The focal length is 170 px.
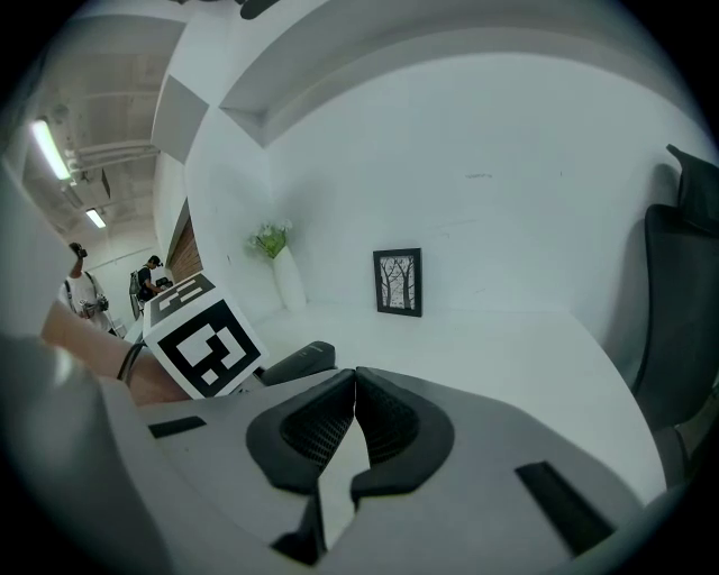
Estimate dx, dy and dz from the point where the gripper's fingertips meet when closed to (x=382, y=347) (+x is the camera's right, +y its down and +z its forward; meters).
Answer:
(0.051, 0.064, 0.196)

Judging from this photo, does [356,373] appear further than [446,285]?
No

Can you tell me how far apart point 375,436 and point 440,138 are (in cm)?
43.6

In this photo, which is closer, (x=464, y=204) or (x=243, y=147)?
(x=464, y=204)

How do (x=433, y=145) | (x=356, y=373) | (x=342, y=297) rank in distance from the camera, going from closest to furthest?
(x=356, y=373) < (x=433, y=145) < (x=342, y=297)

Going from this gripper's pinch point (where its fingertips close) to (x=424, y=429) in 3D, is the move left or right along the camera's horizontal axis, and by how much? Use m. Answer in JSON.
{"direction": "right", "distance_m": 0.031}

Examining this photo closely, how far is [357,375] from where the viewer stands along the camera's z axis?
0.317ft

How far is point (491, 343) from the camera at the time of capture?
0.790 feet

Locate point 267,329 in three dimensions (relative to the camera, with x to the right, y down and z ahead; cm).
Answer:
(-25.1, 12.5, 42.9)

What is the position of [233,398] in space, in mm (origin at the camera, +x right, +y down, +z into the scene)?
(-59, 54, 60)

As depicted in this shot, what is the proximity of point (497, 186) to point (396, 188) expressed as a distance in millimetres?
201

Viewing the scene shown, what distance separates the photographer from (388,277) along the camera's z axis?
0.39 m

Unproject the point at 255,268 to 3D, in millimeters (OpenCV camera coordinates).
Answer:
(-312, -47, 467)

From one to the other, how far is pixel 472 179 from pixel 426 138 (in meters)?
0.12

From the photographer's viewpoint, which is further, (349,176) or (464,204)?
(349,176)

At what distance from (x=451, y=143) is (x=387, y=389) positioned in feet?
1.31

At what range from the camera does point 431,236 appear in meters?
0.33

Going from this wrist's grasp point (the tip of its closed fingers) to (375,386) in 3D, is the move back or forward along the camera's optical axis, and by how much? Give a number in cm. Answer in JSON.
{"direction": "back", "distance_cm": 2.4}

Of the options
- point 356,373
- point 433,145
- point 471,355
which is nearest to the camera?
point 356,373

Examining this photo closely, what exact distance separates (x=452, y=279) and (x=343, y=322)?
26.9 centimetres

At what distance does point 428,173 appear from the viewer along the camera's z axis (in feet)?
0.94

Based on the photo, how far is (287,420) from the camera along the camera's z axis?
0.176ft

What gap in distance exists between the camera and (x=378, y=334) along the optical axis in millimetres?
344

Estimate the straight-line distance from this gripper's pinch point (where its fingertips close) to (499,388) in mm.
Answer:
218

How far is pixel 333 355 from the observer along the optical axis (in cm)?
21.4

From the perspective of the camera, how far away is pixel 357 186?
36.4cm

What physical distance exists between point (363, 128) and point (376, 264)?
1.058ft
